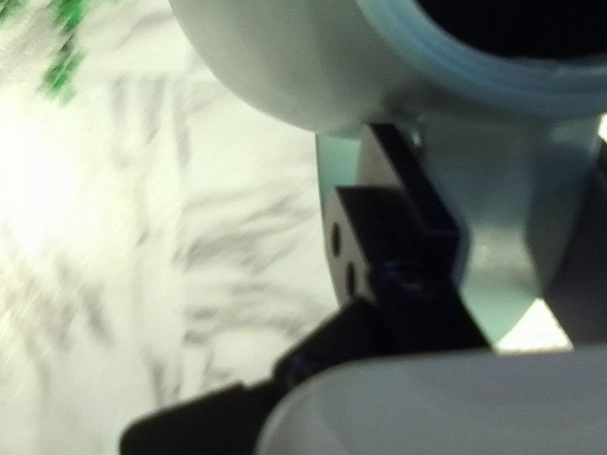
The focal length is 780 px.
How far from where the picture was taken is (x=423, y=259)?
0.121m

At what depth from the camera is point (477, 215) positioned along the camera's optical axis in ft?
0.503

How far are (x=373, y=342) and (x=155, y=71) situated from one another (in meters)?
0.405

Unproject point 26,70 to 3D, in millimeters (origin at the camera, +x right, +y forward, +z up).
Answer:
(-176, 473, 101)

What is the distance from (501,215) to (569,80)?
0.032 m

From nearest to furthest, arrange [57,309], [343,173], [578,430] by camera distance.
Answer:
[578,430] → [343,173] → [57,309]

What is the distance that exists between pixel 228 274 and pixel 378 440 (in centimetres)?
47.8

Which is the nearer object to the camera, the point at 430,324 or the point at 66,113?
the point at 430,324

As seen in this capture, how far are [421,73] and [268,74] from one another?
0.038 meters

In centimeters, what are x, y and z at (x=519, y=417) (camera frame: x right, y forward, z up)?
(1.9, 7.7, -1.7)

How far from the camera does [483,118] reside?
135 millimetres

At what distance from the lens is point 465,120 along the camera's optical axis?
0.452ft

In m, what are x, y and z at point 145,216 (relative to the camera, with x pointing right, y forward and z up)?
(-0.108, 0.522, 0.007)

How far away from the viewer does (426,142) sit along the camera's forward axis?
14.4 centimetres

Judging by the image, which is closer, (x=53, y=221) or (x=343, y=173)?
(x=343, y=173)

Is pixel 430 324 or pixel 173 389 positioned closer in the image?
pixel 430 324

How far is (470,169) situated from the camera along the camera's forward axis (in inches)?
5.81

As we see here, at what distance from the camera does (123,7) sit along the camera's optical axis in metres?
0.467

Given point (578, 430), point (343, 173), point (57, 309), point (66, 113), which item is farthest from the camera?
point (57, 309)

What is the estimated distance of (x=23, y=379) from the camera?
0.559 m

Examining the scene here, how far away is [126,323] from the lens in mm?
552

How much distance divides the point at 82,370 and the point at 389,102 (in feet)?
1.563
